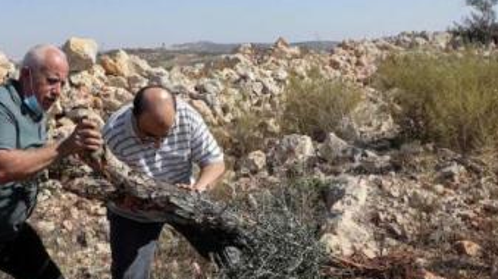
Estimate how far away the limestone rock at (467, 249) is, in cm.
399.7
